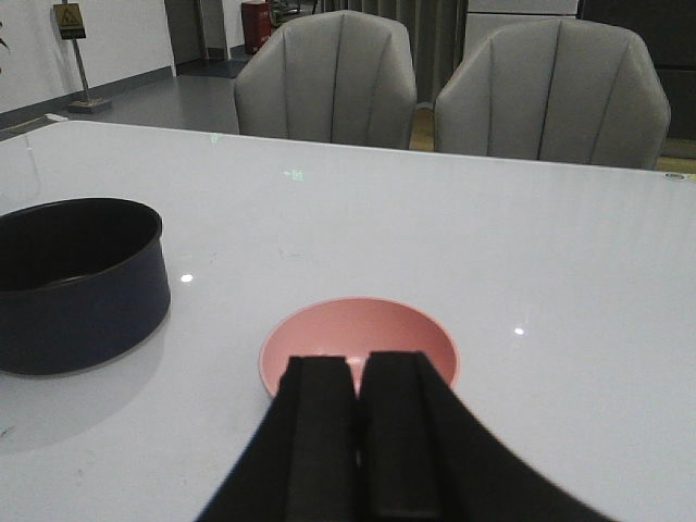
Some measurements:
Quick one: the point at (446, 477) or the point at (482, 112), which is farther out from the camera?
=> point at (482, 112)
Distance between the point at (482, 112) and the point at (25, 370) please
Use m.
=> 1.074
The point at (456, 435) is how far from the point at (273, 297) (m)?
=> 0.454
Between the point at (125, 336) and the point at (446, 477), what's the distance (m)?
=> 0.423
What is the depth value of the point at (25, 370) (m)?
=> 0.427
